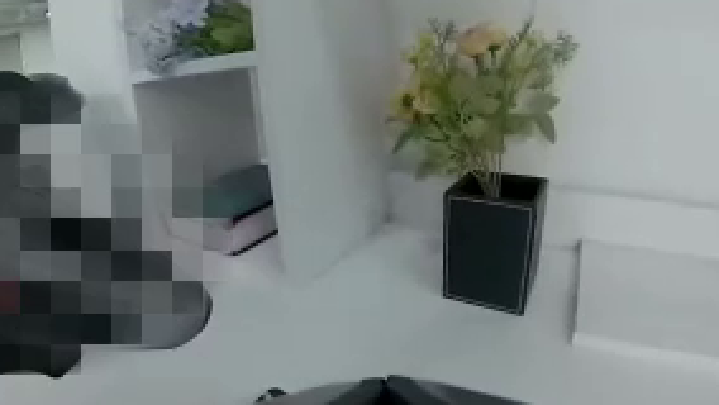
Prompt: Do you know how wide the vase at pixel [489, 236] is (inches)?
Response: About 3.6 in.

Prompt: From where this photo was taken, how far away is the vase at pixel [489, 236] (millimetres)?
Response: It's about 348 mm away.

